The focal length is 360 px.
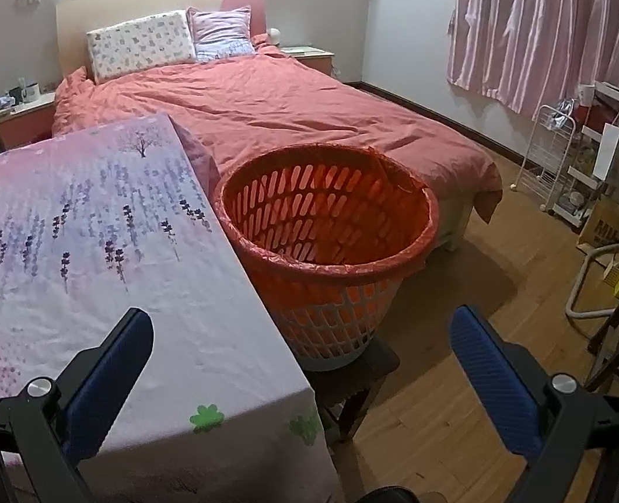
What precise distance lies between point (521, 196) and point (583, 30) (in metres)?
1.086

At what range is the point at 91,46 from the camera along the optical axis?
5.055 feet

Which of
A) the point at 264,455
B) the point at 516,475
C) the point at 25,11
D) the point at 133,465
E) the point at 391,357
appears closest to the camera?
the point at 133,465

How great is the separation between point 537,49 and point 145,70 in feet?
7.642

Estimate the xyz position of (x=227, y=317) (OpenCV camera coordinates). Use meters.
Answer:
(-0.062, 0.051, 0.269)

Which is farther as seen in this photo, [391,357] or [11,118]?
[11,118]

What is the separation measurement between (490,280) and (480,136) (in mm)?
1463

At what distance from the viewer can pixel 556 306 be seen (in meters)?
1.177

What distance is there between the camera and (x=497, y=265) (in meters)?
1.356

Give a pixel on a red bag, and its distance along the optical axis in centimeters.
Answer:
[328, 231], 59.0 centimeters

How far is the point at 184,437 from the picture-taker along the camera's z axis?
19.6 cm

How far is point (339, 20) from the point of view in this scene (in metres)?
2.548

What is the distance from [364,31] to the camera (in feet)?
8.996

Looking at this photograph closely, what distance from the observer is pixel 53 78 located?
1652mm

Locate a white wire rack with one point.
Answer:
[549,155]

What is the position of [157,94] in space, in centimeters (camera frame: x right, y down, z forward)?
(-70.2, -70.4, 143.8)

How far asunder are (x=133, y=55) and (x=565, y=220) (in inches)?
103.29

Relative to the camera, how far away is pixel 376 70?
286.6cm

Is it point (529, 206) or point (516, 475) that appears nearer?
point (516, 475)

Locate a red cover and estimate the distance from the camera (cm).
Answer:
(281,108), 133.5 cm
